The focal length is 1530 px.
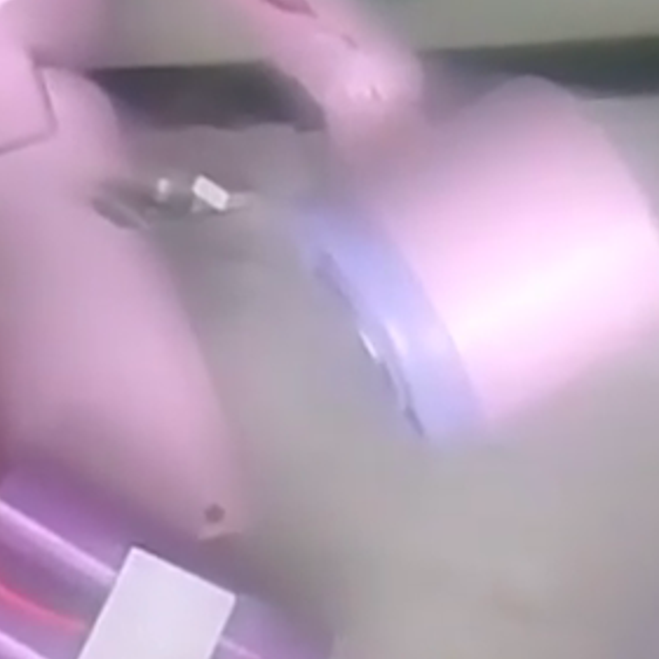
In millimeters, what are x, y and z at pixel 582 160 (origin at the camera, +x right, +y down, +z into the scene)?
(45, -30, 267)

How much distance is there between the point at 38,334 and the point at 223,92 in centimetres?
8.4

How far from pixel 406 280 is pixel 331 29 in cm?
6.3

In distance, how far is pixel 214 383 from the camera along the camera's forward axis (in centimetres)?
30.4

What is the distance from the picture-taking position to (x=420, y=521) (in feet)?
0.988

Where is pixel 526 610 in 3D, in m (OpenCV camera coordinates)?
(0.038, 0.054, 0.295)

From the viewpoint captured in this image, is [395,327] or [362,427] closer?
[395,327]

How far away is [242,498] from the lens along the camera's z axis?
0.977 ft

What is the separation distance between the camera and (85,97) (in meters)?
0.320

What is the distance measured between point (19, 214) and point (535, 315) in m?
0.111

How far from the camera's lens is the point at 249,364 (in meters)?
0.305

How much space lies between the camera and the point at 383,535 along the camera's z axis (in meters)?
0.299

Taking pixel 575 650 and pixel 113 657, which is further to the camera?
pixel 575 650

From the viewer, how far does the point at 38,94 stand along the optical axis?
0.316 m

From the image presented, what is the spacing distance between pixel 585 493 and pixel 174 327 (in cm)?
8.8

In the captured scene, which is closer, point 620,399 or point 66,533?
point 66,533

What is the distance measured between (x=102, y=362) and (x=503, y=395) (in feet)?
0.275

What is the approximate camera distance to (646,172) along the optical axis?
12.81 inches

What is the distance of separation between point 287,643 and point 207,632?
1.6 cm

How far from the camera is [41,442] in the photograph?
29.7cm

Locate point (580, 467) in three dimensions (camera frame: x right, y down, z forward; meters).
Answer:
(0.050, 0.028, 0.305)
